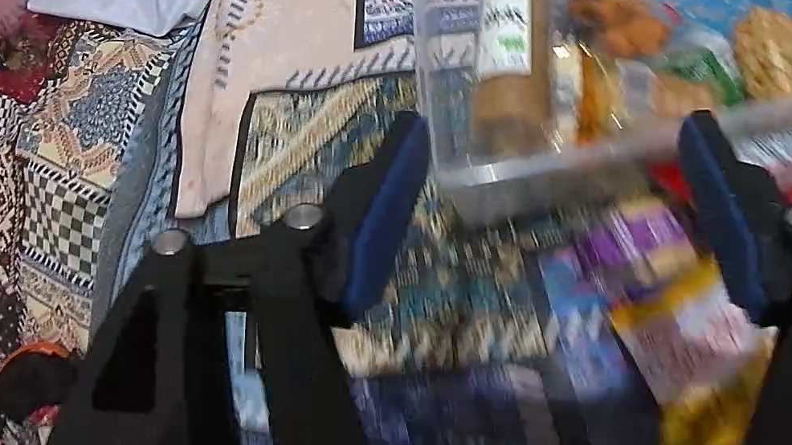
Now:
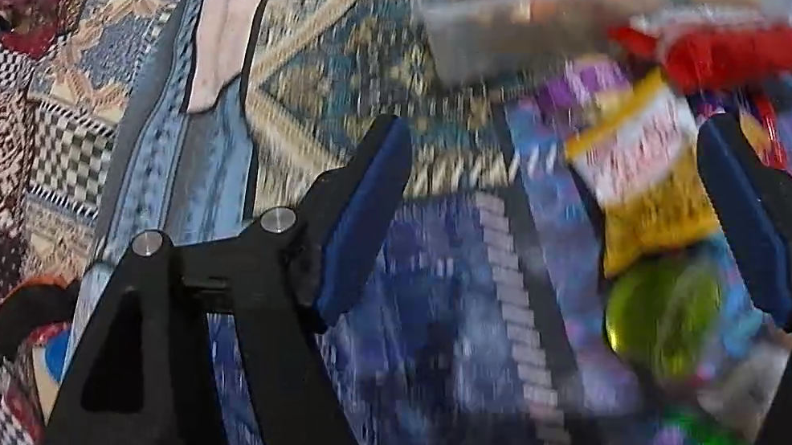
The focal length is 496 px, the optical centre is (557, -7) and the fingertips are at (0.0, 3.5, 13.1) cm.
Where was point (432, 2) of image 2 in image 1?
[450, 132]
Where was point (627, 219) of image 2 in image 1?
[688, 420]
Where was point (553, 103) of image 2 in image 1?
[596, 256]
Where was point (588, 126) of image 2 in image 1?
[639, 291]
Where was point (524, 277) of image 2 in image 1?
out of view
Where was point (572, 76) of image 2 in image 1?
[619, 224]
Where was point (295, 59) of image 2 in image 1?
[289, 183]
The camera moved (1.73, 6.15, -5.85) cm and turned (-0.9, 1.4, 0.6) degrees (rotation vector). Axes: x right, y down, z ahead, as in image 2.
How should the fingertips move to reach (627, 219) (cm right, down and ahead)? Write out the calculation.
Match in image 1: (688, 420)
Lens distortion: too large to triangulate
Depth by eye ≈ 18.7 cm
Right of the camera ≈ 2.9 cm
Down from the camera ≈ 9.3 cm
From the fingertips = (right, down, depth) - fingertips = (2.9, 9.3, 18.7) - (0.0, 3.5, 13.1) = (2.9, 5.8, 5.6) cm
Between the fingers? no
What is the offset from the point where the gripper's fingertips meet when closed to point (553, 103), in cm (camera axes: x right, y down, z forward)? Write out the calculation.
Match in image 1: (596, 256)
Lens distortion: too large to triangulate
Depth by eye ≈ 27.1 cm
Right of the camera = (x - centre x) × depth / focal length = (553 - 557) × 27.1 / 496 = -0.2 cm
Down from the camera = (y - centre y) × depth / focal length = (103 - (-7)) × 27.1 / 496 = 6.0 cm
From the fingertips = (right, down, depth) - fingertips = (-0.2, 6.0, 27.1) - (0.0, 3.5, 13.1) = (-0.2, 2.5, 14.0) cm
Between the fingers? no
